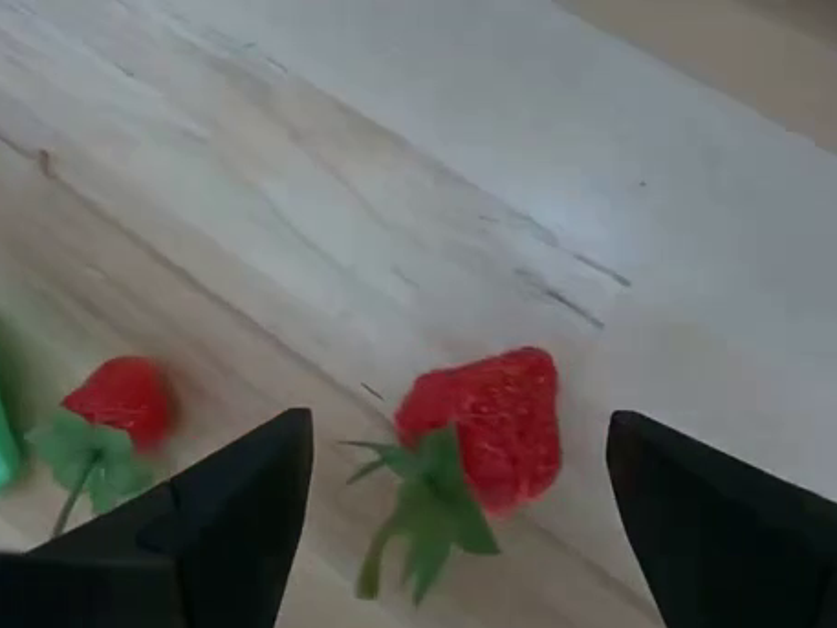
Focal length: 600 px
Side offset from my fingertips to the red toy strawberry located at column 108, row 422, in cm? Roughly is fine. left by 7 cm
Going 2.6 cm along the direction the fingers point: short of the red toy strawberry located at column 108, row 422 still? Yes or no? no
